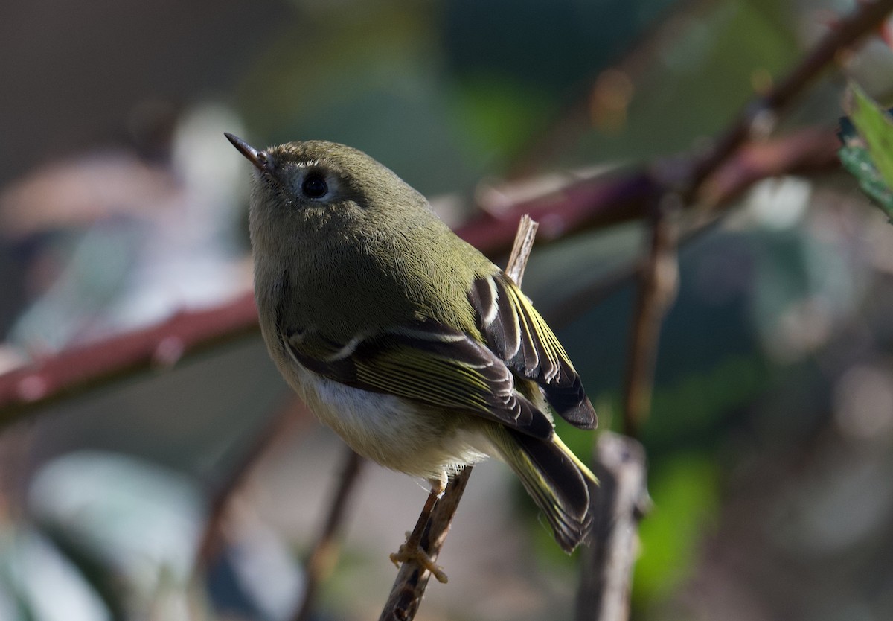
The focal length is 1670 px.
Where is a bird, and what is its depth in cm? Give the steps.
Position in the image: (407, 333)
Endpoints: (228, 133), (589, 526)
Apparent span = sqrt((589 - 228)**2 + (526 - 133)**2) = 534 px
Real span ~ 9.6 cm
Depth = focal length * real span / apparent span = 1670 * 9.6 / 534 = 30.0 cm
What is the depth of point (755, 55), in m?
0.392
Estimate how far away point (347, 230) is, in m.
0.324
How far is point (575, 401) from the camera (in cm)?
27.9
